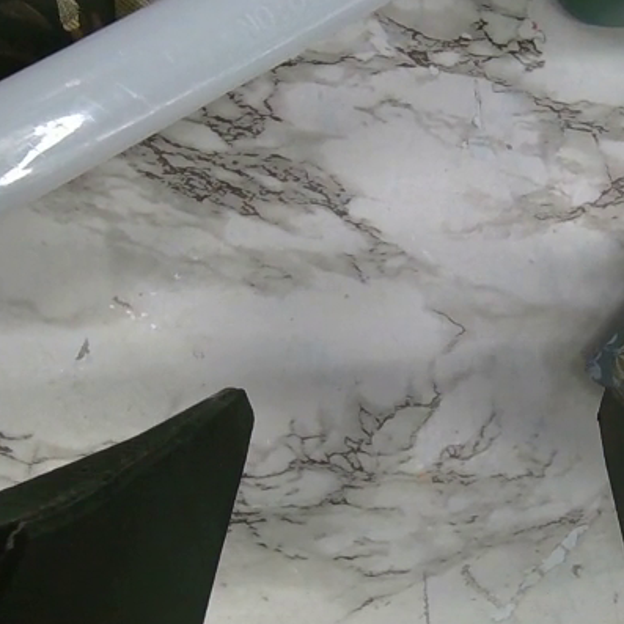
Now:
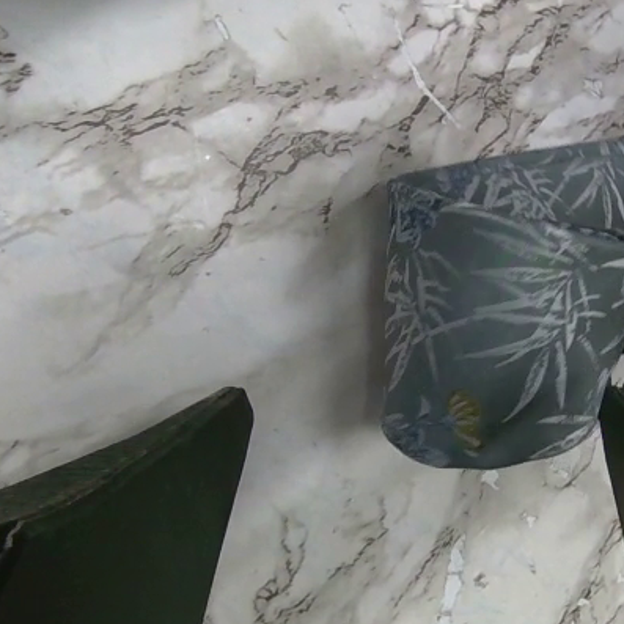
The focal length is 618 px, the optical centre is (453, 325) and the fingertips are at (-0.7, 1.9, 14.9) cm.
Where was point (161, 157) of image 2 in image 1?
[574, 148]
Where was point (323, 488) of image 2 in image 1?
[527, 412]
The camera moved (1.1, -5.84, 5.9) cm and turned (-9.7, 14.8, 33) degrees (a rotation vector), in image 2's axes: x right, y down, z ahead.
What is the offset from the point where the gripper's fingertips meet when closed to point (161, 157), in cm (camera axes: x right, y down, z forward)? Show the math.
Same point in image 1: (574, 148)
Lens distortion: small
With the camera's turn undone = (574, 148) rotated by (9.7, -14.8, -33) degrees = (268, 37)
Parallax in y = 37 - 157 = -120 px
Pixels from centre = 37 - 325 = -288 px
Depth = (focal length * move down - pixels from centre * move ahead) / parallax = (618 * (-5.84) - (-288) * 5.9) / (-120) = (-3609.12 - (-1699.2)) / (-120) = -1909.92 / (-120) = 15.9 cm
Right of the camera = (x - centre x) * depth / focal length = (161 - 453) * 15.9 / 618 = -7.5 cm
Down from the camera = (y - centre y) * depth / focal length = (157 - 325) * 15.9 / 618 = -4.3 cm
From the fingertips = (right, down, depth) - fingertips = (-7.5, -4.3, 15.9) - (-0.7, 1.9, 14.9) = (-6.8, -6.2, 1.0) cm
Is that point where the fingertips would close? no
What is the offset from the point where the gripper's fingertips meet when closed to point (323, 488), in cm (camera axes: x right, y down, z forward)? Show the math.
Same point in image 1: (527, 412)
Lens distortion: small
With the camera's turn undone = (527, 412) rotated by (9.7, -14.8, -33) degrees = (381, 303)
Parallax in y = 303 - 488 = -185 px
Pixels from centre = 303 - 325 = -22 px
Depth = (focal length * move down - pixels from centre * move ahead) / parallax = (618 * (-5.84) - (-22) * 5.9) / (-185) = (-3609.12 - (-129.8)) / (-185) = -3479.32 / (-185) = 18.8 cm
Right of the camera = (x - centre x) * depth / focal length = (323 - 453) * 18.8 / 618 = -4.0 cm
Down from the camera = (y - centre y) * depth / focal length = (488 - 325) * 18.8 / 618 = 5.0 cm
From the fingertips = (right, down, depth) - fingertips = (-4.0, 5.0, 18.8) - (-0.7, 1.9, 14.9) = (-3.3, 3.1, 3.9) cm
Is that point where the fingertips would close? no
